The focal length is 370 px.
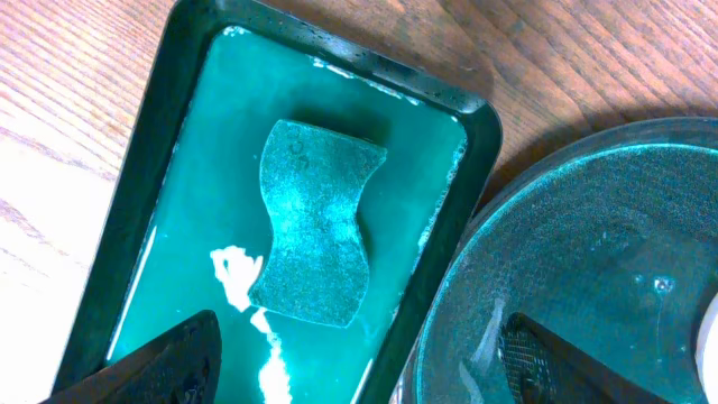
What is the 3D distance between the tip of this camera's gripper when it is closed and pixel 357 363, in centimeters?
18.3

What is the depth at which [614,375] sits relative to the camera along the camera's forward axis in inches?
2.48

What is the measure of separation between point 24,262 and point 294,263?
0.181 metres

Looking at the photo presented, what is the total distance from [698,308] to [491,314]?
157 mm

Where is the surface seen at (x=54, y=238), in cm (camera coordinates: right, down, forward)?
(-20.1, 2.3, 23.5)

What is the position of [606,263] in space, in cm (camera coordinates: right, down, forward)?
(17.5, 4.3, 25.9)

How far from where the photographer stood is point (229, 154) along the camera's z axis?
0.761 ft

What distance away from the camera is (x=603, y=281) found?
0.261 m

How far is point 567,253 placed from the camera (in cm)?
25.6

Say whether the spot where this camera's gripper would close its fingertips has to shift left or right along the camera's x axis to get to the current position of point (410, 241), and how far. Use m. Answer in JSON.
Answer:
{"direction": "right", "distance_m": 0.034}

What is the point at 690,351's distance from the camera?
27.2 centimetres

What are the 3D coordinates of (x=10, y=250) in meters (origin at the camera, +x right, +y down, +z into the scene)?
(-0.228, 0.031, 0.235)

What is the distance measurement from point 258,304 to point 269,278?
0.058 ft

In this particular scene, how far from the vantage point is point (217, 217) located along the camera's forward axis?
0.237 metres

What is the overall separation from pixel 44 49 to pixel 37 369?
21.0 cm

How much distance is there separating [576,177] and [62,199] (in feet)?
1.120

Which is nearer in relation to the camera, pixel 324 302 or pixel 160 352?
pixel 160 352

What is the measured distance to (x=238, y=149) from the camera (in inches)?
9.14

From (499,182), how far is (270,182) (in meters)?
0.155

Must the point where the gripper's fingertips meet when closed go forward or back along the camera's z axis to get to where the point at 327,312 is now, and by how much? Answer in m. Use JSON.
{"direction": "forward", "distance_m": 0.129}

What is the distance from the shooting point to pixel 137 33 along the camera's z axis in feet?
0.731

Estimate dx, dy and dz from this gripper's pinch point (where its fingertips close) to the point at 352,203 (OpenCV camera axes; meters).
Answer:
(-0.004, -0.033, 0.125)

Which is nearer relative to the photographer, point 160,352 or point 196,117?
point 160,352

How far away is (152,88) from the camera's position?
19.1cm

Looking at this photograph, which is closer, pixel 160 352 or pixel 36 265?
pixel 160 352
